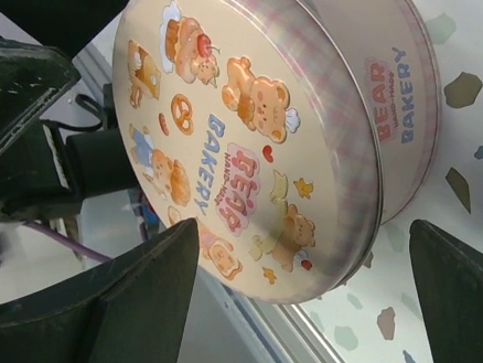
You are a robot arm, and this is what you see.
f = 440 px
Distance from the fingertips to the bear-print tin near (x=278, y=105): 1.8 inches.
